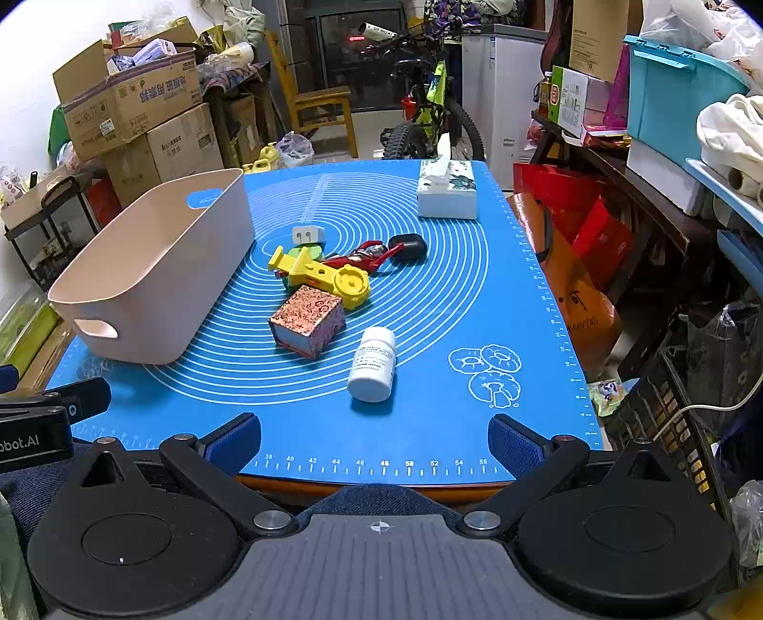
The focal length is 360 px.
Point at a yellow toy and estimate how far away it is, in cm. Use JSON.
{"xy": [348, 283], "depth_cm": 38.1}
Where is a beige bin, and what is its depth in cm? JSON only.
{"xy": [141, 287], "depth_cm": 27.6}
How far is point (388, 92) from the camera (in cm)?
273.7
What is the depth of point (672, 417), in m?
0.482
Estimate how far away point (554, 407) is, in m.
0.290
